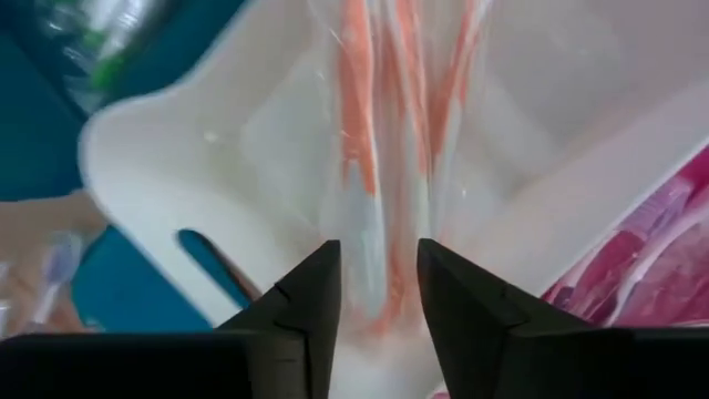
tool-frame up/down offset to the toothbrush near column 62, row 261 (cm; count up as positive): -5.4
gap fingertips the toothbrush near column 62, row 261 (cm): 20.9
